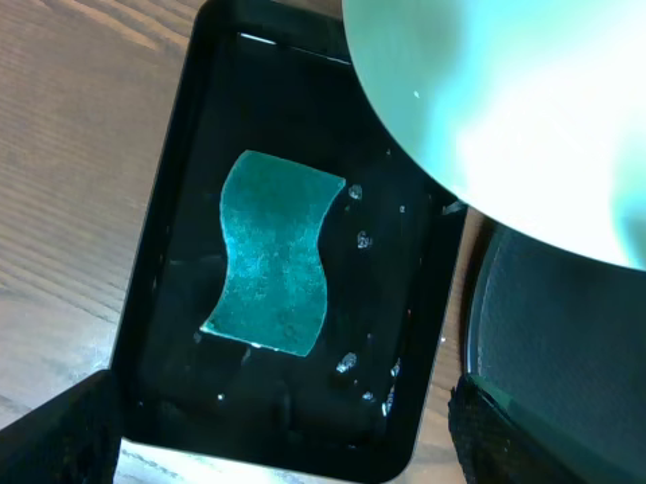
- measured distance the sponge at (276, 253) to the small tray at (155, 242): 7.8 centimetres.
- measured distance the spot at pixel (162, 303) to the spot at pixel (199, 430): 8.6 centimetres.
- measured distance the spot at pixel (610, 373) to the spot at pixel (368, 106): 26.0 centimetres.
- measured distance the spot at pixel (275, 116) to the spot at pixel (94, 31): 12.9 centimetres.
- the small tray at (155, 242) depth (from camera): 26.8 centimetres.
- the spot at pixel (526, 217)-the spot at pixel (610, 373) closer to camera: The spot at pixel (526, 217).
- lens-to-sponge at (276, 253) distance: 29.0 centimetres.
